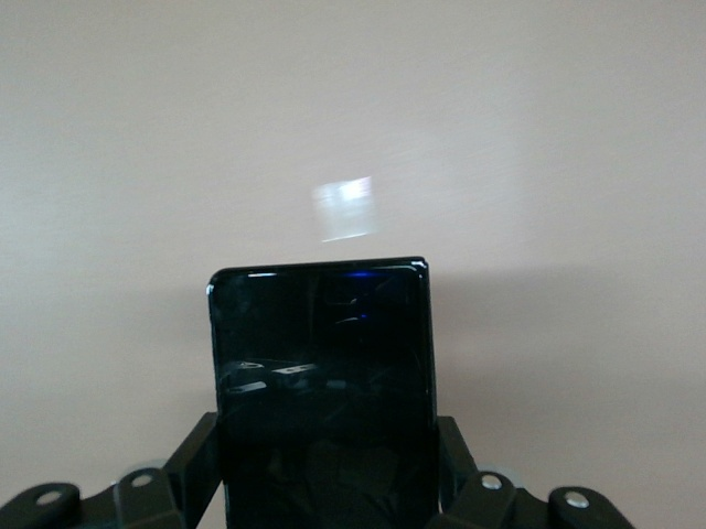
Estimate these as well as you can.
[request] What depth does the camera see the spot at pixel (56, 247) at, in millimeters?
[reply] 238 millimeters
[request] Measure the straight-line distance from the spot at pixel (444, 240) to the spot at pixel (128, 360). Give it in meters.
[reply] 0.188 meters
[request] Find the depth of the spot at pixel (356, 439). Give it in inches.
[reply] 5.1 inches
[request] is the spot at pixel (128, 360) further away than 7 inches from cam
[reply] yes
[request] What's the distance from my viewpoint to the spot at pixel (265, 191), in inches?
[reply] 9.0 inches
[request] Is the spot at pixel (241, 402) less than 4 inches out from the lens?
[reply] no
